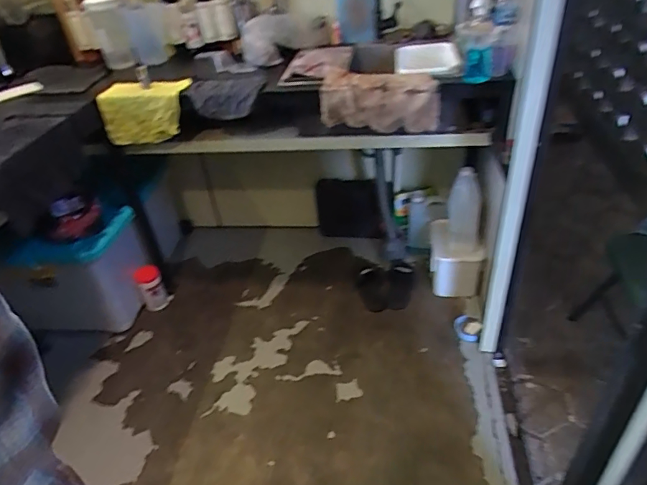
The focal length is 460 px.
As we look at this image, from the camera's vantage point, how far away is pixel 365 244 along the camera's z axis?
2.303 metres

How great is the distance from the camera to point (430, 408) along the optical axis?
1557 millimetres

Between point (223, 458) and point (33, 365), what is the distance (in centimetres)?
128.3

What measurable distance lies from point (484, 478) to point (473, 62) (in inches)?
49.18

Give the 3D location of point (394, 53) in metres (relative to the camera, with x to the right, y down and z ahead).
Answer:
(0.257, -0.683, 1.670)

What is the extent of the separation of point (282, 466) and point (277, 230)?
1313mm

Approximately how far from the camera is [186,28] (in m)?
1.776

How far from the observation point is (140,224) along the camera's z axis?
189.2 cm

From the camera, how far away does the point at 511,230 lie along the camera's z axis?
149.4cm

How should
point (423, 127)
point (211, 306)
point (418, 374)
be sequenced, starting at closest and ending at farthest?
point (423, 127) → point (418, 374) → point (211, 306)

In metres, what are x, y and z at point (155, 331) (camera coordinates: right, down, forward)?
(-0.712, 0.379, 1.967)

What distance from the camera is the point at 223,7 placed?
5.738 ft

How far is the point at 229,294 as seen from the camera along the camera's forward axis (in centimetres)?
216.1

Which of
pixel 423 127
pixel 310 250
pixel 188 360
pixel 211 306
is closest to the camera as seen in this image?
pixel 423 127

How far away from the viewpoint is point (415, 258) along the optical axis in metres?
2.158

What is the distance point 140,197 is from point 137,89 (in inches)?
17.06

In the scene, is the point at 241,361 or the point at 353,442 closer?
the point at 353,442

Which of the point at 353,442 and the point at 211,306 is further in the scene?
the point at 211,306

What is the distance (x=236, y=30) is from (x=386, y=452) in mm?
1562

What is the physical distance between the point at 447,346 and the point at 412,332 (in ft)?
0.474

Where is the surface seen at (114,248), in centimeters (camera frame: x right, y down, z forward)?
(-80.6, 2.3, 178.8)

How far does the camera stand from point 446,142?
1595mm

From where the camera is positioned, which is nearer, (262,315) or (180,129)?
(180,129)
